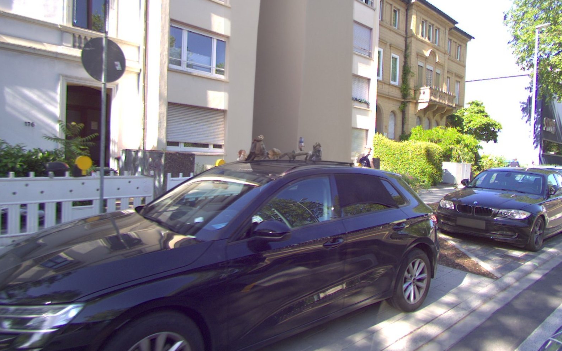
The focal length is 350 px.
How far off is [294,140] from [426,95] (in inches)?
463

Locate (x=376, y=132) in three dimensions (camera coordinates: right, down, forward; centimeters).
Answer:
(547, -238, 2027)

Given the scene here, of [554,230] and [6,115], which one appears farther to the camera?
[6,115]

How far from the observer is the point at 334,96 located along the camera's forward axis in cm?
1835

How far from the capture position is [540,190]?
295 inches

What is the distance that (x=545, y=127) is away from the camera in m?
42.3

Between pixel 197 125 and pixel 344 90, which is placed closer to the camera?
pixel 197 125

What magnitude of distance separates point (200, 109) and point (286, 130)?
17.5 ft

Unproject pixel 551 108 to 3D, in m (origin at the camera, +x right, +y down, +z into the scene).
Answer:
(33.47, -8.02, 43.91)

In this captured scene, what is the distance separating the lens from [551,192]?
6.84 metres

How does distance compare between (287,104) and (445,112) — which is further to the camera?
(445,112)

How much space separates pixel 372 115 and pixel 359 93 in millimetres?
1512

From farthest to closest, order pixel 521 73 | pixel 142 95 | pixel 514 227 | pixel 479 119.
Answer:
pixel 521 73 > pixel 479 119 > pixel 142 95 > pixel 514 227

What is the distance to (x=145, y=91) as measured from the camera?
40.5 ft

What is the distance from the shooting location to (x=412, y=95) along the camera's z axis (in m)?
23.9

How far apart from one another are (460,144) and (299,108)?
12.5 meters

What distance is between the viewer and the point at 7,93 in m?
9.90

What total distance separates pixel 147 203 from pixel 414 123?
78.2 feet

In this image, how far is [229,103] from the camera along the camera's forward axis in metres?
13.9

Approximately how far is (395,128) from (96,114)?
59.3ft

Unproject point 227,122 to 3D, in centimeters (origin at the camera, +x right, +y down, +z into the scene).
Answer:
(-215, -204, 1397)

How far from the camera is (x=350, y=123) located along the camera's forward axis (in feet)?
62.3

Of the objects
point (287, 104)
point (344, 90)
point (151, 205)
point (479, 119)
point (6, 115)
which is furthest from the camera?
point (479, 119)
